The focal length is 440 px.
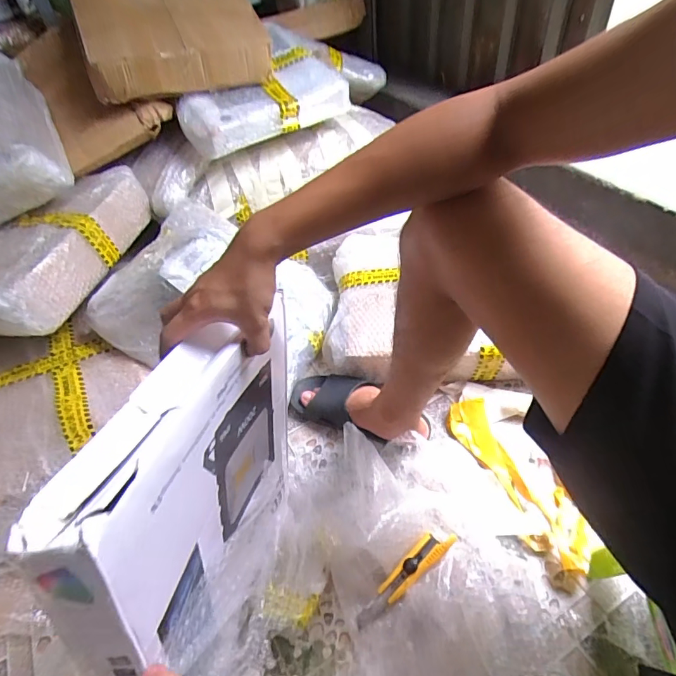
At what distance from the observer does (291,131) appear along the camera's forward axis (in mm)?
986

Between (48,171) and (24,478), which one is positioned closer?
(24,478)

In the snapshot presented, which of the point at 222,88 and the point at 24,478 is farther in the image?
the point at 222,88

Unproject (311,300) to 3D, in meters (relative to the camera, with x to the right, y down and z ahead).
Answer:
(-0.056, -0.078, 0.904)

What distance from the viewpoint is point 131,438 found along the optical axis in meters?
0.334

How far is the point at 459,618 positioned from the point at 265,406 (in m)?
0.369

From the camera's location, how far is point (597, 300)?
0.366m

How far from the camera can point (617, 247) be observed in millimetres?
918

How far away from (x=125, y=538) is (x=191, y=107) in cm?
92.5

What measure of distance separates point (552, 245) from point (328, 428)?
52.9 cm

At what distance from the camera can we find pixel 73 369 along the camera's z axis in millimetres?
790

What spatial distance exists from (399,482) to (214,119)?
802mm

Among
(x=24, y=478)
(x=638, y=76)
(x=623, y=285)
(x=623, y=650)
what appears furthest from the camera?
(x=24, y=478)

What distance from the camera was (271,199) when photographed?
1021 millimetres

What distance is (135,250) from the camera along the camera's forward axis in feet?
3.133

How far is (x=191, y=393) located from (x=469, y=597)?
1.505 ft

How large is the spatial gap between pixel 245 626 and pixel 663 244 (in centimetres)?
100.2

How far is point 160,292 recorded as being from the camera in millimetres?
783

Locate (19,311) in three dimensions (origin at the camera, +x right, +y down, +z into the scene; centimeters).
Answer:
(-51.1, -4.2, 70.2)

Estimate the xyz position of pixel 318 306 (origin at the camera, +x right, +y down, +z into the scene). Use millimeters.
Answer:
(-40, -67, 915)

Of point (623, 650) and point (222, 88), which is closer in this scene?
point (623, 650)

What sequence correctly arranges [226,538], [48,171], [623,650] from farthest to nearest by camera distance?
[48,171], [623,650], [226,538]

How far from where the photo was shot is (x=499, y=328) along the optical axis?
15.22 inches
